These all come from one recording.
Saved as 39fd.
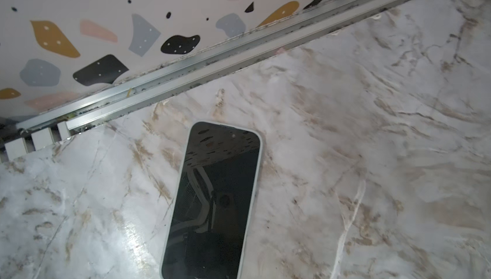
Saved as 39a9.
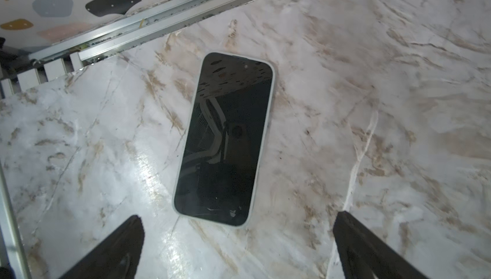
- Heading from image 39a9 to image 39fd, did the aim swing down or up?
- up
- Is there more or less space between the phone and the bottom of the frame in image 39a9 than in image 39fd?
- more
